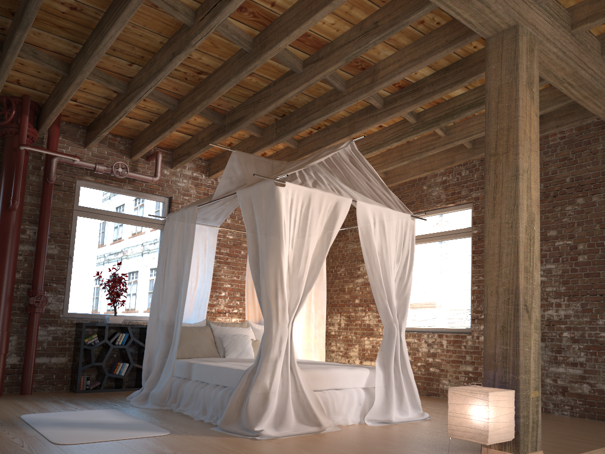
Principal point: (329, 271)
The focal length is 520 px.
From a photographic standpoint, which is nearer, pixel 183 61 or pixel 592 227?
pixel 183 61

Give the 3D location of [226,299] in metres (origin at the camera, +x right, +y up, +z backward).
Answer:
(-1.56, -0.42, -7.97)

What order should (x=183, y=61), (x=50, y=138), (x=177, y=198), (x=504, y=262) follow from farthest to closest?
(x=177, y=198) → (x=50, y=138) → (x=183, y=61) → (x=504, y=262)

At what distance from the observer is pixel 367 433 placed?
14.4 feet

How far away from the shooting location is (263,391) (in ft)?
13.6

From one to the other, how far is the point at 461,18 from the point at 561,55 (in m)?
1.03

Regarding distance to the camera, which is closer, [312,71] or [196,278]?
[312,71]

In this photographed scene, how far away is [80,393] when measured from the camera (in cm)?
621

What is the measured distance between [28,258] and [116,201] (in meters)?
1.35

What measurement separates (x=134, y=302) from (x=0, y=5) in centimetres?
383

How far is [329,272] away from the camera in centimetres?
922

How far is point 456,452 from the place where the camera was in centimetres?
378

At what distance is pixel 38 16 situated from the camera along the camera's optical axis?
4.56m

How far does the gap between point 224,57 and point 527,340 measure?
389 cm

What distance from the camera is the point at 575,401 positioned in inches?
227

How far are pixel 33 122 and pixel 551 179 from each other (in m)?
6.20

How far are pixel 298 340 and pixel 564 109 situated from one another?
433 cm

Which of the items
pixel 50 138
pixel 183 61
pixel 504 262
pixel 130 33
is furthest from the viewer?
pixel 50 138

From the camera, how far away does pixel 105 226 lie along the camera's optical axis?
6.95 meters

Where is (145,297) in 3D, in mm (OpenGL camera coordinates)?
(-2548, -347, -7245)

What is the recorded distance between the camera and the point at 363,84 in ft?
17.7

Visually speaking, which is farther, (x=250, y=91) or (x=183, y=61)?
(x=250, y=91)

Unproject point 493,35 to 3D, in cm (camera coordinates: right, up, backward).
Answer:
(125, 180, -396)
